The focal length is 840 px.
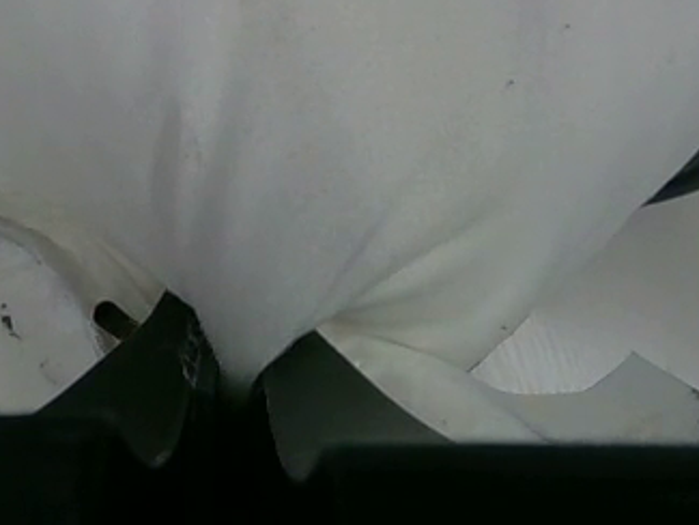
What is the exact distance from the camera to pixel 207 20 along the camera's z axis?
0.425ft

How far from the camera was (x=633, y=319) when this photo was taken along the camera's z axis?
0.497 meters

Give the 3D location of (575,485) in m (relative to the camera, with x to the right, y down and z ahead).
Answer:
(0.009, 0.009, 0.036)

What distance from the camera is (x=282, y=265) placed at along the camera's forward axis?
0.115m

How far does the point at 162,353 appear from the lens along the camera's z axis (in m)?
0.097

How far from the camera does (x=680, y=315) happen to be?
503mm

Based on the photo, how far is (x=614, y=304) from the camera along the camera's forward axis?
0.496m

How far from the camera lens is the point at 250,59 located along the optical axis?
128 mm

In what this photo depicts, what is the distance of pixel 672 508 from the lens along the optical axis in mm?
35

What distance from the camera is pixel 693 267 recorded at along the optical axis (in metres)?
0.509

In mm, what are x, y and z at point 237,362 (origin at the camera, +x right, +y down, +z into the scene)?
(-13, 12, 99)
